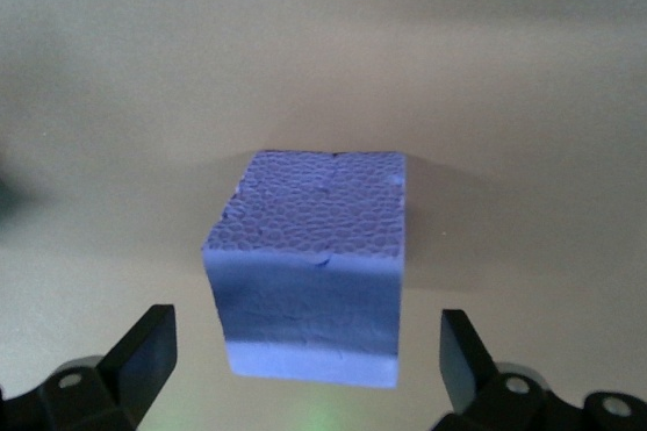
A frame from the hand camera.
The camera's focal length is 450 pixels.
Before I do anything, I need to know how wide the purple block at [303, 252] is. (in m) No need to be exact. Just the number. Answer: 0.06
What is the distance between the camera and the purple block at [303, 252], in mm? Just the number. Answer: 128
